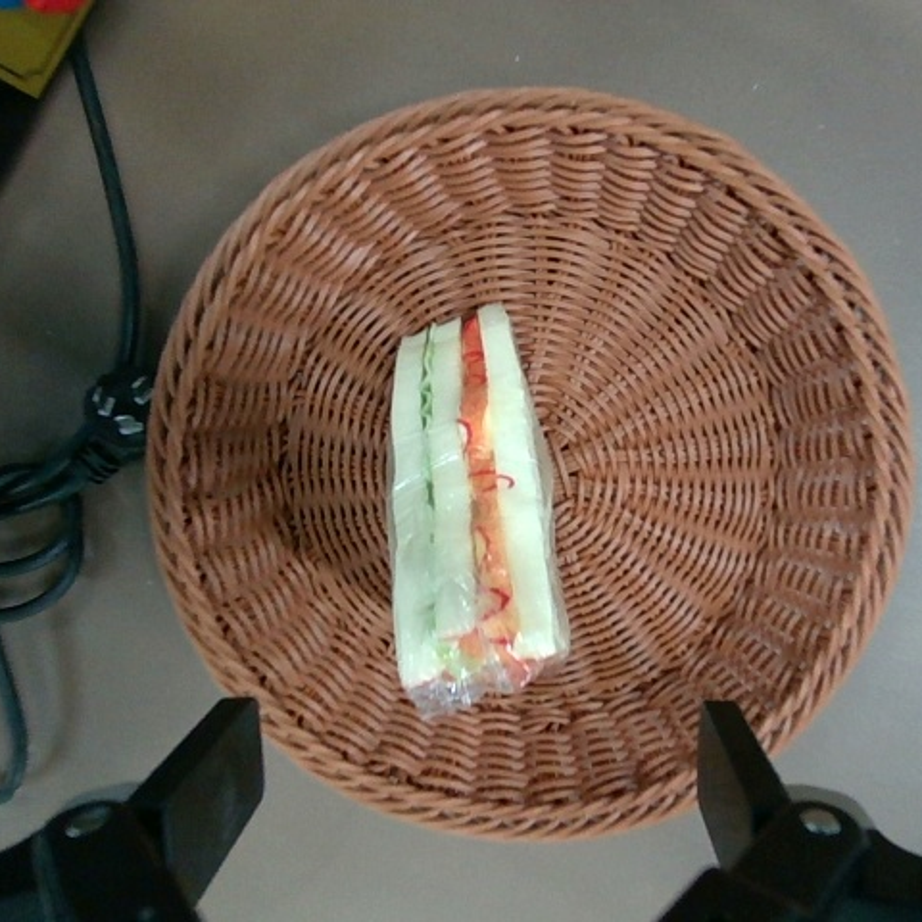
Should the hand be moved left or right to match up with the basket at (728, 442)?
right
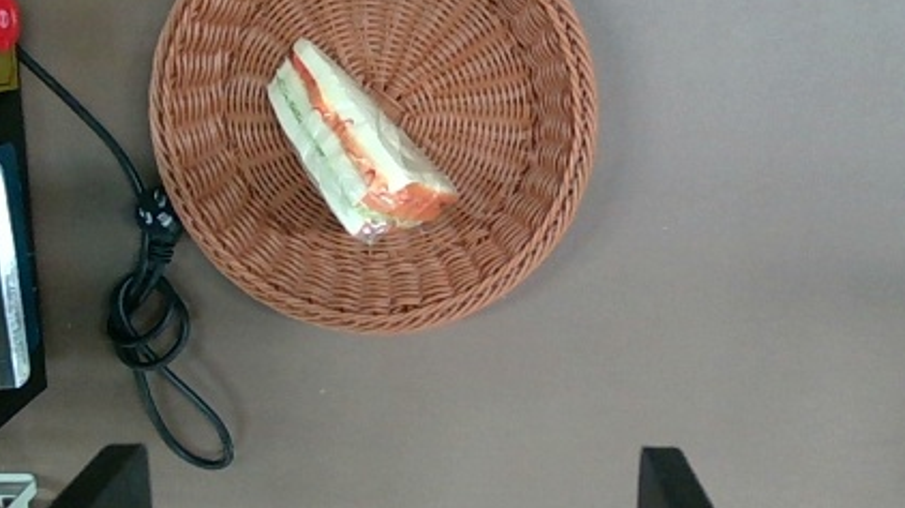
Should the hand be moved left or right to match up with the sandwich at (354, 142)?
left
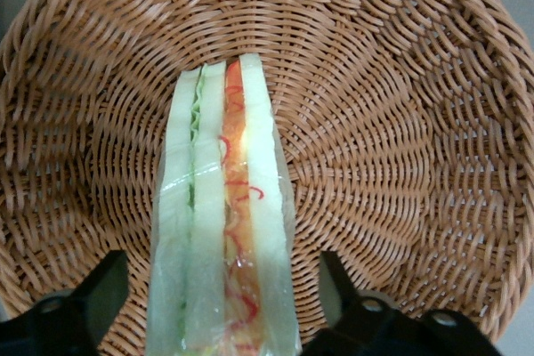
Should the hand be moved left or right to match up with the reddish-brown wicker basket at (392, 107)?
right
